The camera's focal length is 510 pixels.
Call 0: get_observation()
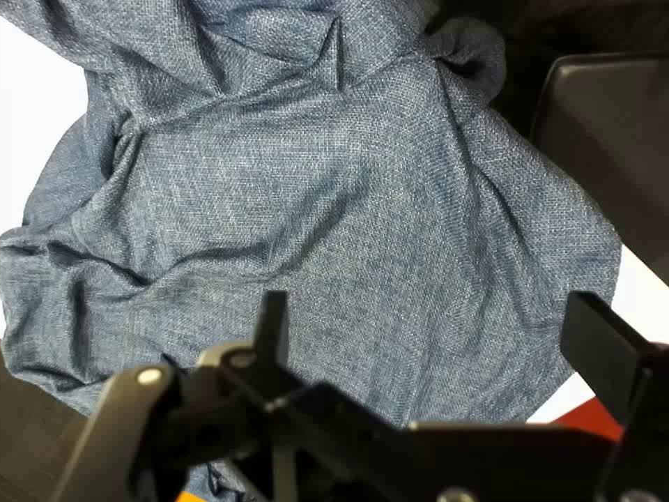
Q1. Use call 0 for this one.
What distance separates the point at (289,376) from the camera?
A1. approximately 10.9 centimetres

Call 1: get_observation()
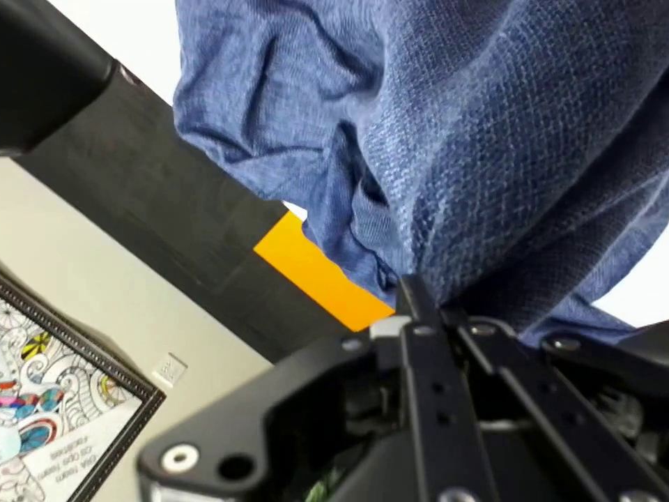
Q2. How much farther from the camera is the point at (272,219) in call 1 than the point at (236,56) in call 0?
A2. 142.0 centimetres

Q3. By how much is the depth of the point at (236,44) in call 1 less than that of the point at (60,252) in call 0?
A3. 9.2 centimetres

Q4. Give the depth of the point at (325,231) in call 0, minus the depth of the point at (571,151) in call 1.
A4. 46.4 centimetres

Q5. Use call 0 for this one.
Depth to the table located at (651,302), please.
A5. approximately 60.3 centimetres

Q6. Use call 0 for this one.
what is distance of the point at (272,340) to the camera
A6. approximately 12.6 centimetres

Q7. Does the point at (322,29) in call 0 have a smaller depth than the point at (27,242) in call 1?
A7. yes

